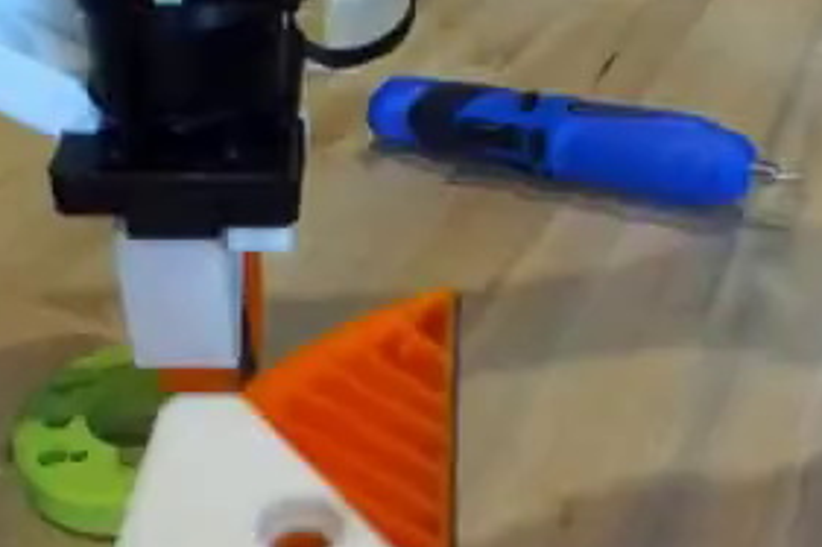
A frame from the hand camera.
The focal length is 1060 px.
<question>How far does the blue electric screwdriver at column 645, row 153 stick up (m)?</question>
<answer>Its top is 0.043 m up.</answer>
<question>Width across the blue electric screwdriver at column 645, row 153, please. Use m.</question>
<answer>Approximately 0.043 m.</answer>
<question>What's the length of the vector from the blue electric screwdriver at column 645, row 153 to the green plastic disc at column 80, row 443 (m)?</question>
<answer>Somewhere around 0.298 m.</answer>
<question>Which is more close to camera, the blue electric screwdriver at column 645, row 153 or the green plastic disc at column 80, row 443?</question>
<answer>The green plastic disc is closer.</answer>
